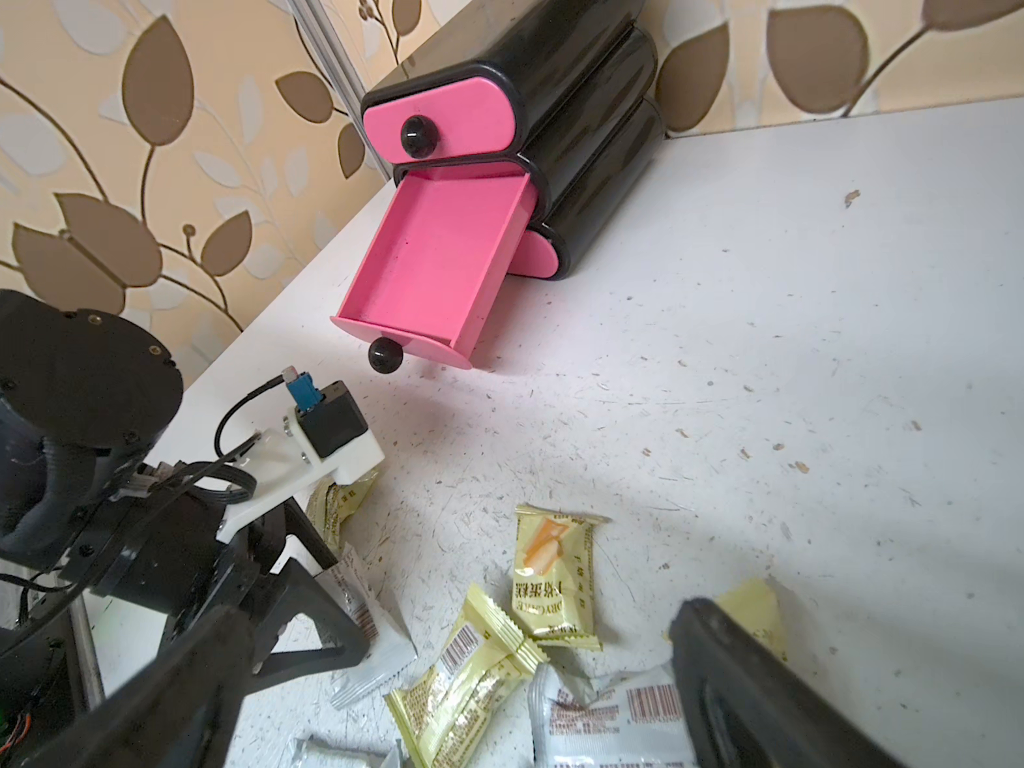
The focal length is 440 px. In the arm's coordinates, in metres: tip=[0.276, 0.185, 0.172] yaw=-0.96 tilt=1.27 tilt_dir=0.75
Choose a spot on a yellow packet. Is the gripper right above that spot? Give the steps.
Yellow packet: at (553, 566)
Where the gripper would land: (596, 742)
Offset right in the image ≈ -0.006 m
Offset up in the image ≈ 0.073 m
Image right, in the arm's axes = (cos(yaw), sin(yaw)) = (cos(-0.96), sin(-0.96)) = (0.574, -0.819)
Image up, in the arm's axes = (-sin(yaw), cos(yaw)) = (0.819, 0.574)
Move = offset right * image right + offset up * image up = -0.006 * (0.574, -0.819) + 0.073 * (0.819, 0.574) = (0.056, 0.047) m
Target = tip + move = (0.276, 0.185) + (0.056, 0.047) = (0.332, 0.232) m
Distance to move = sqrt(0.056^2 + 0.047^2) = 0.073 m
Lined up (within 0.02 m)? 0.073 >= 0.02, so no
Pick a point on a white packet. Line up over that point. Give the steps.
White packet: at (392, 650)
Where the gripper would land: (596, 742)
Offset right in the image ≈ -0.116 m
Offset up in the image ≈ 0.049 m
Image right, in the arm's axes = (cos(yaw), sin(yaw)) = (cos(-0.96), sin(-0.96)) = (0.574, -0.819)
Image up, in the arm's axes = (-sin(yaw), cos(yaw)) = (0.819, 0.574)
Move = offset right * image right + offset up * image up = -0.116 * (0.574, -0.819) + 0.049 * (0.819, 0.574) = (-0.026, 0.123) m
Target = tip + move = (0.276, 0.185) + (-0.026, 0.123) = (0.250, 0.308) m
Distance to move = sqrt((-0.026)^2 + 0.123^2) = 0.126 m
Already lined up (within 0.02 m)? 0.126 >= 0.02, so no
